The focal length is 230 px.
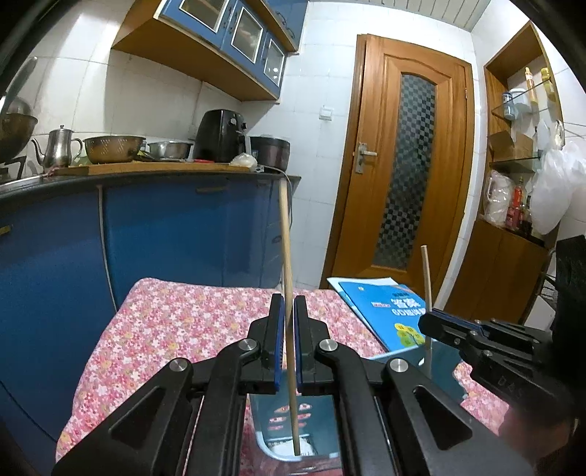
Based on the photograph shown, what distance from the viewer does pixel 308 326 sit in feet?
0.303

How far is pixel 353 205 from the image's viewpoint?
4.182ft

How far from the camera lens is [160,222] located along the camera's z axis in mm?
480

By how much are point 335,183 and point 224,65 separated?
97.0 centimetres

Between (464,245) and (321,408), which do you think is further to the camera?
(464,245)

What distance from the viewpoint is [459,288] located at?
1.105 metres

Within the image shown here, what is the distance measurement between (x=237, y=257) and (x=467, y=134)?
5.173 ft

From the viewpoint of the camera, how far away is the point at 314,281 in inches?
63.09

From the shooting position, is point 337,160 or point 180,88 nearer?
point 180,88

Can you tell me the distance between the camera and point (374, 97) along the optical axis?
3.502ft

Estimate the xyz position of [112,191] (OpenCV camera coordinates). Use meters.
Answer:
(-0.349, -0.103, 0.325)

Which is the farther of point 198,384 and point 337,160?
point 337,160

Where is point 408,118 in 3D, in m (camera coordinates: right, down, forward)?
(0.706, -0.765, 1.080)

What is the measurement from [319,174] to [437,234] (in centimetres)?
87.0

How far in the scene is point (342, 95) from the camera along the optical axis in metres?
1.211

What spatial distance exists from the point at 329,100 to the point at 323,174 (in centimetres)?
51.6

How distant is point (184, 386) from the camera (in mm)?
56

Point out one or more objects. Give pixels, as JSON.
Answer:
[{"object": "blue tray", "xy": [289, 436]}, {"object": "long wooden chopstick", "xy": [285, 234]}]
